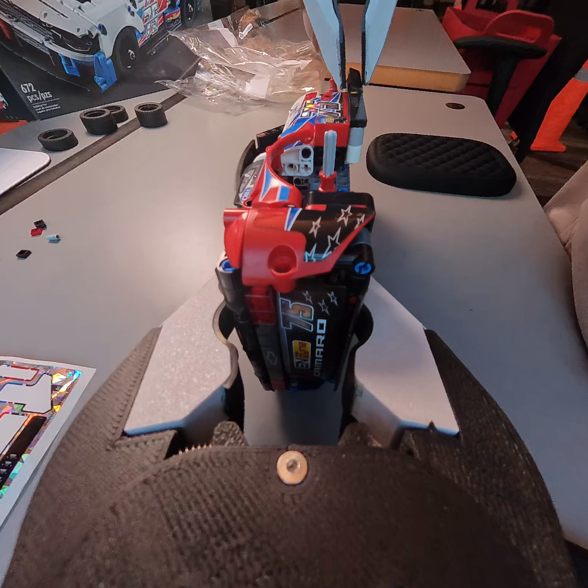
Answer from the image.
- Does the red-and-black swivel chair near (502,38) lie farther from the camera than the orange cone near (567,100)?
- No
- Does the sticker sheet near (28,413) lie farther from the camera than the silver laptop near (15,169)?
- No
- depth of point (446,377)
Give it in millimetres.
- 73 millimetres
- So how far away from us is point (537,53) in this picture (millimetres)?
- 704 millimetres
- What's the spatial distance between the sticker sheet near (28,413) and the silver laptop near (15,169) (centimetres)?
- 34.1 centimetres
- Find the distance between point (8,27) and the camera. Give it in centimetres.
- 34.8 centimetres
